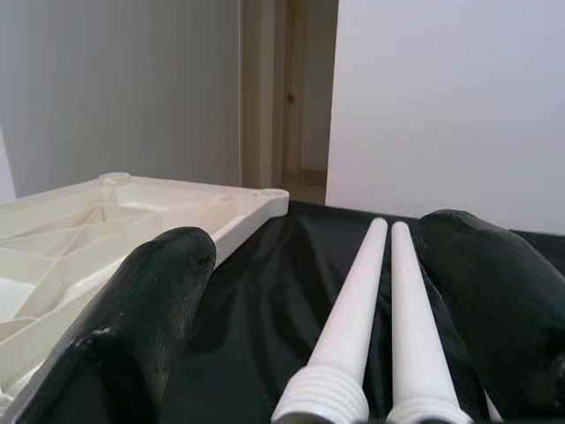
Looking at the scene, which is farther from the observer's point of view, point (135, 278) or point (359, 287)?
point (359, 287)

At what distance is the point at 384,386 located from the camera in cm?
21.7

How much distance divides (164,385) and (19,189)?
38.71 inches

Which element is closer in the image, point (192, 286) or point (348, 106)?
point (192, 286)

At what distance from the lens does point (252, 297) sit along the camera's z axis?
338 mm

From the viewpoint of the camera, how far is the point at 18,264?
330mm

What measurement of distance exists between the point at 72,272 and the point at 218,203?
0.695 feet

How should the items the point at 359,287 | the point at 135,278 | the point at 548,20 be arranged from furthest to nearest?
the point at 548,20
the point at 359,287
the point at 135,278

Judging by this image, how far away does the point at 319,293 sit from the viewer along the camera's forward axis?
1.150ft

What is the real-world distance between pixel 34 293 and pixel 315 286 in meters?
0.244

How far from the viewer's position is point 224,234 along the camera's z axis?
40.4 cm

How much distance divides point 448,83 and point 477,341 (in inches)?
22.81

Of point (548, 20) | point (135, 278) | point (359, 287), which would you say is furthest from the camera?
point (548, 20)

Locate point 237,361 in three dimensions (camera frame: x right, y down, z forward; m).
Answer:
(-0.033, 0.110, 0.251)

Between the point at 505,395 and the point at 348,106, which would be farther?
the point at 348,106

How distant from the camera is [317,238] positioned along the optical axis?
1.586ft

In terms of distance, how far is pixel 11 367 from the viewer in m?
0.205

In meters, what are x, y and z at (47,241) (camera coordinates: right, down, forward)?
(-0.245, 0.037, 0.367)

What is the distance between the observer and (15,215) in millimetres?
452

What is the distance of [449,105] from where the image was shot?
0.569 meters

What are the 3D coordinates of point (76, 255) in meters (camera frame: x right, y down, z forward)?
(-0.199, 0.048, 0.340)

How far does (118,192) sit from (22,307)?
1.021ft

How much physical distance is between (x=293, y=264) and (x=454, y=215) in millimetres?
333
